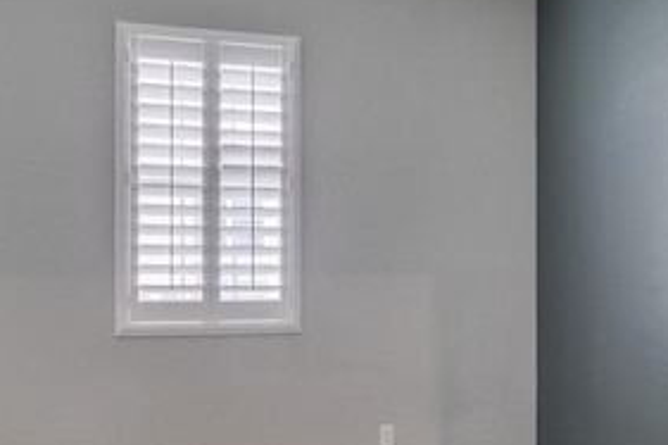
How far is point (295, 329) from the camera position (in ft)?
11.8

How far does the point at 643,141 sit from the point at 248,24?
192cm

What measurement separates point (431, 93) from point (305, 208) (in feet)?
3.04

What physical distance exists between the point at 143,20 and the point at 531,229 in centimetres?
231

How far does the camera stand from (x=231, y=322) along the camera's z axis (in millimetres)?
3501

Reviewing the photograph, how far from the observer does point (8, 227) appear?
3.21m

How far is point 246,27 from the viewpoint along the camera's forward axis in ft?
11.7

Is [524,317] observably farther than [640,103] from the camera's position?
Yes

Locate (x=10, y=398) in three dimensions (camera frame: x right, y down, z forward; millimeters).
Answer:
(-1475, 804, 3188)

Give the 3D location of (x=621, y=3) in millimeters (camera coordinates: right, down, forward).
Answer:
(1308, -994, 3387)

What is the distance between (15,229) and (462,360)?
2.34 m

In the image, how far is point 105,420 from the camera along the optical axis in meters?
3.31

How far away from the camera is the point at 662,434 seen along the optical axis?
3.08m

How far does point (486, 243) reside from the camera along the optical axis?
3932 millimetres

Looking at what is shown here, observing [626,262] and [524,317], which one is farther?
[524,317]

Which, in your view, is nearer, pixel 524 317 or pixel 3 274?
pixel 3 274

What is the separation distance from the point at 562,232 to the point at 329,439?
5.27 ft

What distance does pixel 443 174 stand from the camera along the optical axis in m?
3.86

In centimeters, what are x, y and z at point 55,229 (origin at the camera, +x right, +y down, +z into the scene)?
(-129, 4, 327)

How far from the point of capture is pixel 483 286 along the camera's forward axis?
3914 mm

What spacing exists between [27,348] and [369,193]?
71.6 inches
